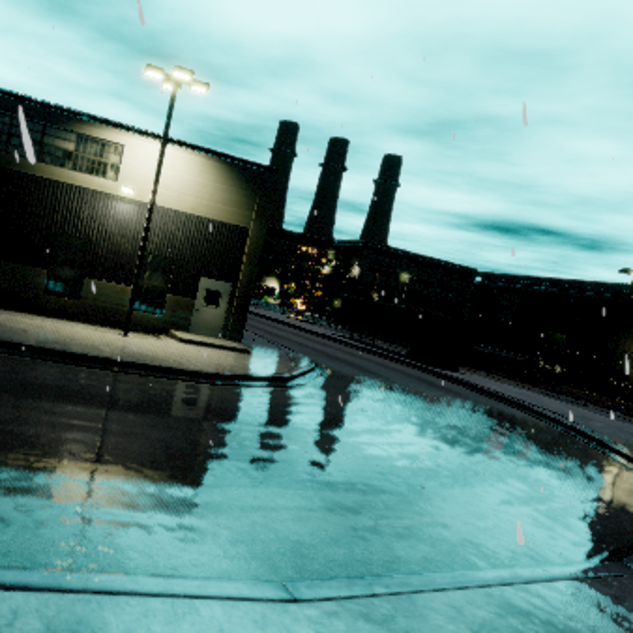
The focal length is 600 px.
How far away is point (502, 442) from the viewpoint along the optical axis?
65.1 ft

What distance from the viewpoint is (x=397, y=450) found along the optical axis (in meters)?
15.0

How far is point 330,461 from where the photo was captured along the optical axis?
12.3 m

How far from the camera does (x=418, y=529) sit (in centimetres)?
967

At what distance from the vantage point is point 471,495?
12.6m

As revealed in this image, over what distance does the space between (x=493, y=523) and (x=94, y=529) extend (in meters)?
7.33

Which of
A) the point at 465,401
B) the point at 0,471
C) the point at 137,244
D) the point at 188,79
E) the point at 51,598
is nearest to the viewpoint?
the point at 51,598

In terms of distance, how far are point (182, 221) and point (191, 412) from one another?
522 inches

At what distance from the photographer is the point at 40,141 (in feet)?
71.8

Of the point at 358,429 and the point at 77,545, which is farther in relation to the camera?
the point at 358,429

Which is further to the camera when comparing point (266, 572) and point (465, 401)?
point (465, 401)

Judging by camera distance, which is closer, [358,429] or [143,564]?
[143,564]

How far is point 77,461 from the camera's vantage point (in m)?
8.36

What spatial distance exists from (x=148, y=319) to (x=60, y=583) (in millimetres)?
20559

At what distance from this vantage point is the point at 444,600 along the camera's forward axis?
674 centimetres

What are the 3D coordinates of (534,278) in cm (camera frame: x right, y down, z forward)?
(2444, -427, 7516)

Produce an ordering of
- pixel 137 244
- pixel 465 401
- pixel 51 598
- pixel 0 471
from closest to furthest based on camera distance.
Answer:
pixel 51 598 < pixel 0 471 < pixel 137 244 < pixel 465 401

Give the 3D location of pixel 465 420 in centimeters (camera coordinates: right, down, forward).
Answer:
(515, 379, 2273)

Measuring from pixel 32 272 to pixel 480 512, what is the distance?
726 inches

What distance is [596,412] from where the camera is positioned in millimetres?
37695

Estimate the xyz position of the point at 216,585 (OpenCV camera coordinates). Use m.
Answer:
(-0.96, 2.55, 5.51)

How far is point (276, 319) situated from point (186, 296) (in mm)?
33331

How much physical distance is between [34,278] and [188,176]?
7521mm
